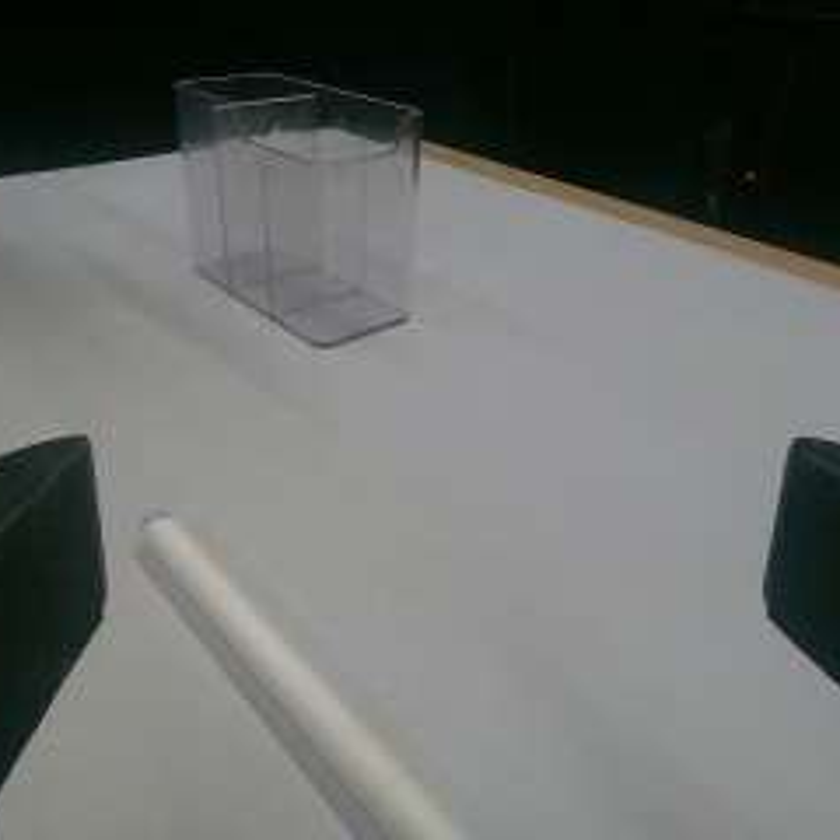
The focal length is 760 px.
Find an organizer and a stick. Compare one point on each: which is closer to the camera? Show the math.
Organizer: pixel (299, 201), depth ≈ 32.8 cm
Stick: pixel (285, 684), depth ≈ 19.0 cm
Depths: 19.0 < 32.8
Closer: stick
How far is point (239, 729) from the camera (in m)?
0.19
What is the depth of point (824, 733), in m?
0.19
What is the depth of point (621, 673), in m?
0.21
